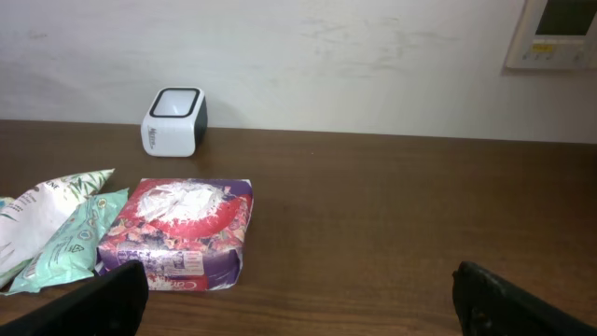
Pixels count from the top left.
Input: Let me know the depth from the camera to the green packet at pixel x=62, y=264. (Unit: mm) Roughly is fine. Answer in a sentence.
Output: The depth of the green packet at pixel x=62, y=264 is 272 mm.
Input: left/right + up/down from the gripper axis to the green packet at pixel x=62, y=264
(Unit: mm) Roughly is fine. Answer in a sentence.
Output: The in-plane displacement from the gripper axis to the green packet at pixel x=62, y=264 amounts to 213 mm to the left and 123 mm down.
